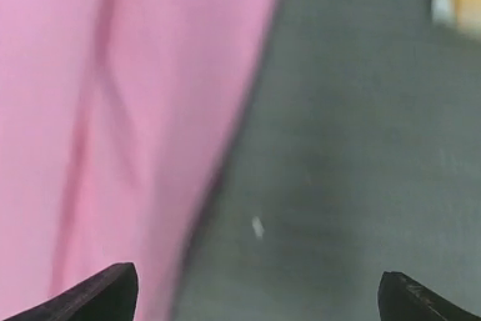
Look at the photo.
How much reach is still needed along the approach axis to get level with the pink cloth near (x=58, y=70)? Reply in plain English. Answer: 103 millimeters from the fingertips.
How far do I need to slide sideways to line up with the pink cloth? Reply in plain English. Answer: 87 millimeters left, approximately.
